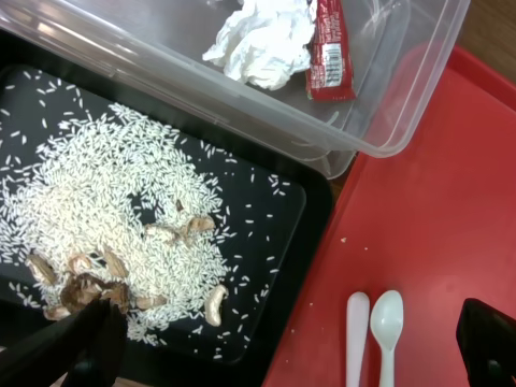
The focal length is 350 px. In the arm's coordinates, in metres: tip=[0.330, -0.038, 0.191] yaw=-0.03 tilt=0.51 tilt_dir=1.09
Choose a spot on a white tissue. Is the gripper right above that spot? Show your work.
White tissue: at (259, 49)
Spot straight below the gripper: (232, 235)
Error right in the image: about 0.016 m
Error up in the image: about 0.143 m
Image right, in the arm's axes = (cos(yaw), sin(yaw)) = (cos(-0.03), sin(-0.03)) = (1.000, -0.030)
Image up, in the arm's axes = (-sin(yaw), cos(yaw)) = (0.030, 1.000)
Move = error right * image right + error up * image up = 0.016 * (1.000, -0.030) + 0.143 * (0.030, 1.000) = (0.020, 0.143) m
New position = tip + move = (0.330, -0.038) + (0.020, 0.143) = (0.350, 0.105) m
Length of the move = sqrt(0.020^2 + 0.143^2) = 0.144 m
Lined up (within 0.02 m)? 0.144 >= 0.02, so no
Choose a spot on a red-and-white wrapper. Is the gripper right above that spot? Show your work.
Red-and-white wrapper: at (330, 71)
Spot straight below the gripper: (232, 235)
Error right in the image: about 0.074 m
Error up in the image: about 0.133 m
Image right, in the arm's axes = (cos(yaw), sin(yaw)) = (cos(-0.03), sin(-0.03)) = (1.000, -0.030)
Image up, in the arm's axes = (-sin(yaw), cos(yaw)) = (0.030, 1.000)
Move = error right * image right + error up * image up = 0.074 * (1.000, -0.030) + 0.133 * (0.030, 1.000) = (0.078, 0.131) m
New position = tip + move = (0.330, -0.038) + (0.078, 0.131) = (0.408, 0.093) m
Length of the move = sqrt(0.078^2 + 0.131^2) = 0.152 m
Lined up (within 0.02 m)? 0.152 >= 0.02, so no
